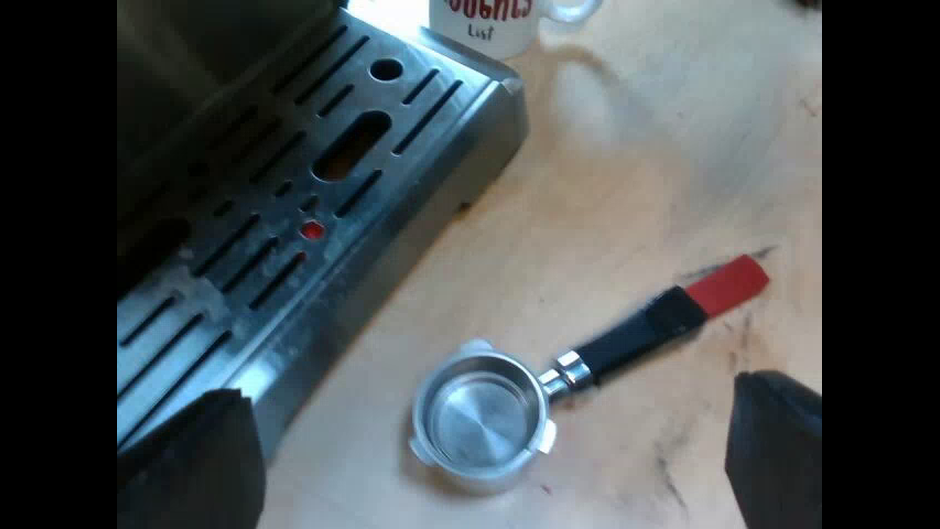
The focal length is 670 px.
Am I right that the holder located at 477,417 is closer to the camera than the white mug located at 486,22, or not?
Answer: Yep
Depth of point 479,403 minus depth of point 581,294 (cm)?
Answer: -6.3
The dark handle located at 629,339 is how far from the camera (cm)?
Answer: 33.5
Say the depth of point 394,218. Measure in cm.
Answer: 32.7
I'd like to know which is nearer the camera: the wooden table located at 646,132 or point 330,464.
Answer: point 330,464
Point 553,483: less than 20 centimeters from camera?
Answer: Nope
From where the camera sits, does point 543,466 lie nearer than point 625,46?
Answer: Yep
